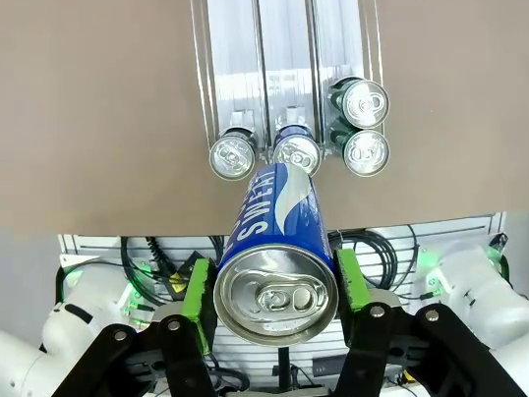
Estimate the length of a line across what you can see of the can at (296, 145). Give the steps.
True size ≈ 5.2 cm
Edge pixels: (276, 138), (320, 155)
Apparent size = sqrt((320 - 276)^2 + (155 - 138)^2) = 47 px
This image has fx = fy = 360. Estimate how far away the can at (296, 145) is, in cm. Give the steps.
Distance from the camera = focal length * true size / apparent size = 360 * 5.2 / 47 = 39.8 cm
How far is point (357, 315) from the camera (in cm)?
10.2
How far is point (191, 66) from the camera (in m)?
0.50
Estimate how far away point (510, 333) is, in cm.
42.5
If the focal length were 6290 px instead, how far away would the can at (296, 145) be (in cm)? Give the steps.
Distance from the camera = focal length * true size / apparent size = 6290 * 5.2 / 47 = 695.9 cm
